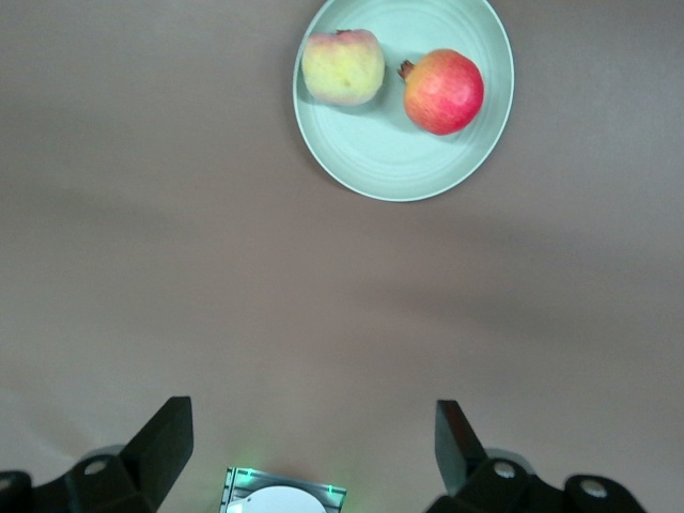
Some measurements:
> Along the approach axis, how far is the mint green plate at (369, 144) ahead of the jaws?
Roughly 318 millimeters ahead of the tips.
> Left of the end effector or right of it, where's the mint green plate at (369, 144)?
For the mint green plate at (369, 144), it's right.
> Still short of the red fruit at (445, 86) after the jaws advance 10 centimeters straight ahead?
yes
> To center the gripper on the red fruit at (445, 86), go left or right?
That's right.
